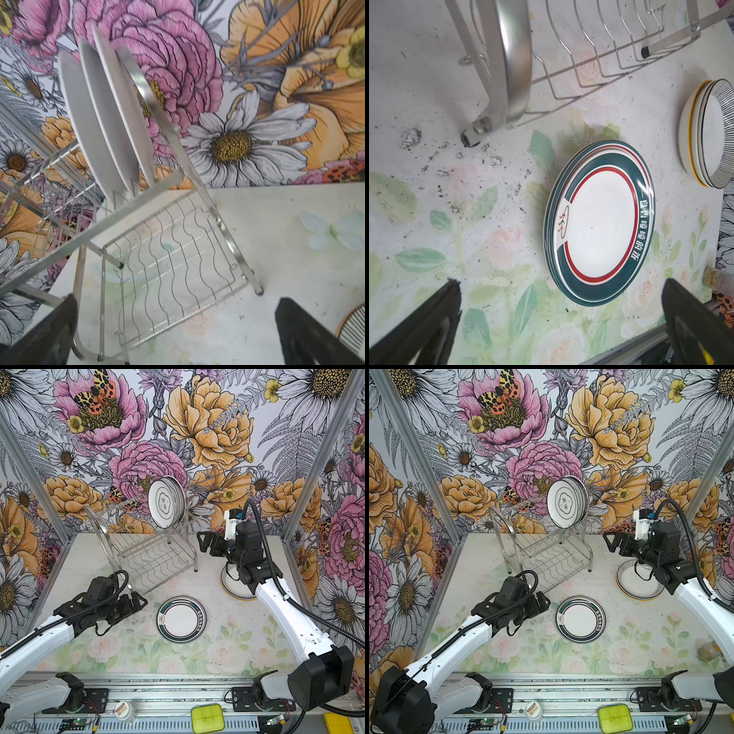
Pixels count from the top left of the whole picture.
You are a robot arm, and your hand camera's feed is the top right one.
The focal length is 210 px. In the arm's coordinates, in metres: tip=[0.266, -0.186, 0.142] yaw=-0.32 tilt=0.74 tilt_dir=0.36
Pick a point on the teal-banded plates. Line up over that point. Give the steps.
Teal-banded plates: at (600, 221)
Where the gripper would land: (482, 228)
Error right in the picture ≈ 0.149 m
Error up in the picture ≈ -0.012 m (measured parallel to the ground, though from here the point appears above the landing spot)
Picture right, in the arm's axes = (cos(yaw), sin(yaw)) = (cos(-0.32), sin(-0.32)) = (0.949, -0.315)
Picture up, in the arm's axes = (-sin(yaw), cos(yaw)) = (0.315, 0.949)
Move = error right × picture right + error up × picture up = 0.149 × (0.949, -0.315) + (-0.012) × (0.315, 0.949) = (0.138, -0.058) m
Goal = tip + move = (0.266, -0.186) + (0.138, -0.058) = (0.404, -0.244) m
Length of the move = √(0.138² + (-0.058)²) = 0.150 m
Lined up before the move (within 0.02 m)? 0.150 ≥ 0.02, so no
